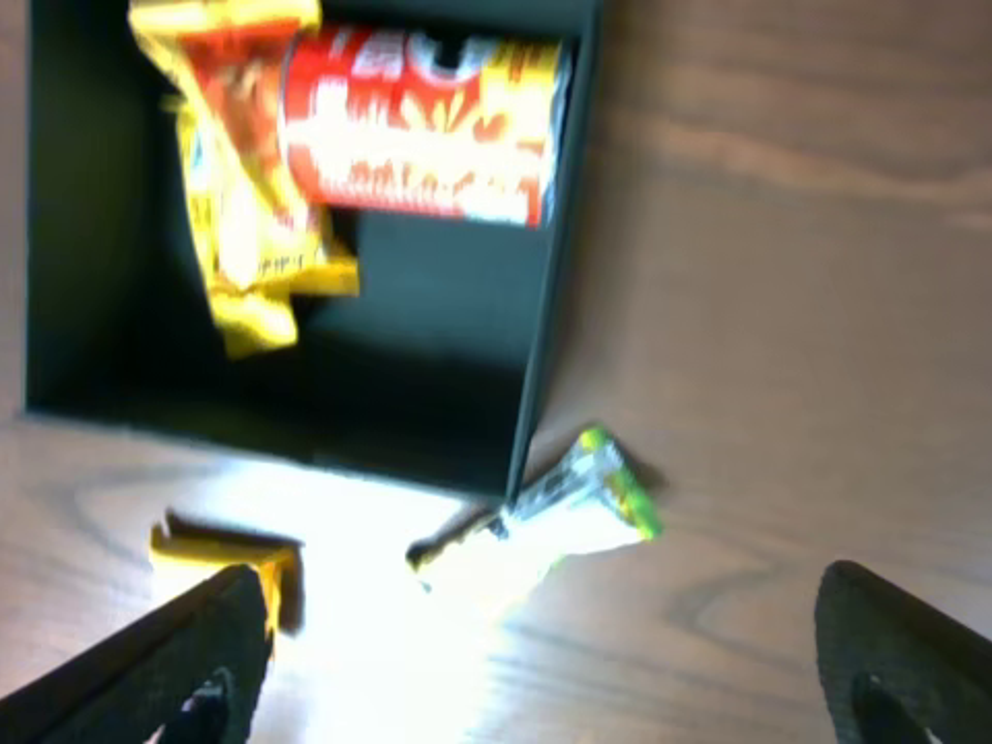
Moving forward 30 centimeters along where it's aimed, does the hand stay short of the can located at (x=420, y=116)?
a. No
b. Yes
a
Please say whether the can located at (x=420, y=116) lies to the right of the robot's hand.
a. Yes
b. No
b
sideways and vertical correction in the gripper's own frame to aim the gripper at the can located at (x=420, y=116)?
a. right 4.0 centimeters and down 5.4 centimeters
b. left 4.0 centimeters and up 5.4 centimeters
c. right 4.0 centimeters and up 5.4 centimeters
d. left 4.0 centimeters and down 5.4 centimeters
b
